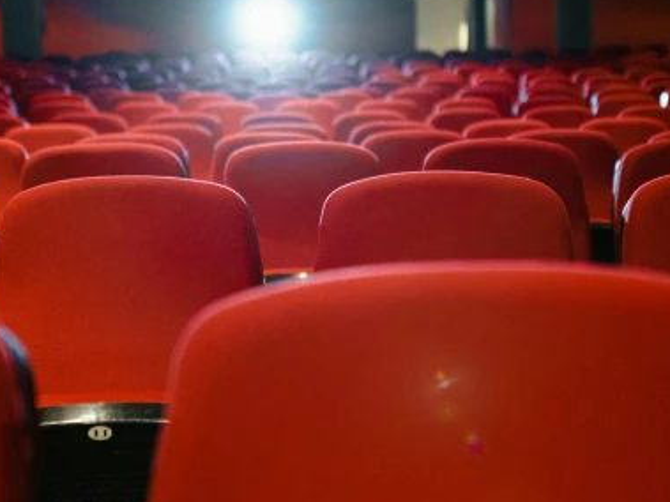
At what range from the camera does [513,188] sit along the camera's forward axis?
251 cm

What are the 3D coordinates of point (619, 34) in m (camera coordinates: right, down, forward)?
(6.28, -4.77, 24.80)

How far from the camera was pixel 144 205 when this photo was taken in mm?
2687

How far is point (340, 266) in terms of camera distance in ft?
7.96

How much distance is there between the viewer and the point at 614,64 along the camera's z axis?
15.8 m

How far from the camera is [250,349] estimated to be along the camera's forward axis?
1074 millimetres

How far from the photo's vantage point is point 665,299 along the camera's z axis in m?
1.09

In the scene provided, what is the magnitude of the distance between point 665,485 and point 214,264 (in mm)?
1735

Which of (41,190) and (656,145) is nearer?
(41,190)

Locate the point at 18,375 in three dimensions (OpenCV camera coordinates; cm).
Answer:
(-34, 13, 122)

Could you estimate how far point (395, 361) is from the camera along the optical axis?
1.07 metres

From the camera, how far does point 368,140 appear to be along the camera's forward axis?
4.72 meters

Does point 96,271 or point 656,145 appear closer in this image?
point 96,271

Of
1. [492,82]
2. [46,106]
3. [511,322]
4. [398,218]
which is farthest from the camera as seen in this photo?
[492,82]

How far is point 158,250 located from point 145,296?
0.12 meters

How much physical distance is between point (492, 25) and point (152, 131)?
830 inches

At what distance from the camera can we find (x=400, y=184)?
2.53m

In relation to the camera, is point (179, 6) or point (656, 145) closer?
point (656, 145)

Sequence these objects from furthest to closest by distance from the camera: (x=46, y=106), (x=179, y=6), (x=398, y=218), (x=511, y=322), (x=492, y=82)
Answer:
(x=179, y=6), (x=492, y=82), (x=46, y=106), (x=398, y=218), (x=511, y=322)

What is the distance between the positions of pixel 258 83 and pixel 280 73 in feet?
11.7

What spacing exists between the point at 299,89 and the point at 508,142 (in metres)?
8.16

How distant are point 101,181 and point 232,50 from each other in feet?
76.4

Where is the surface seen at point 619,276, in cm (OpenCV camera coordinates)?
(28, 2, 110)
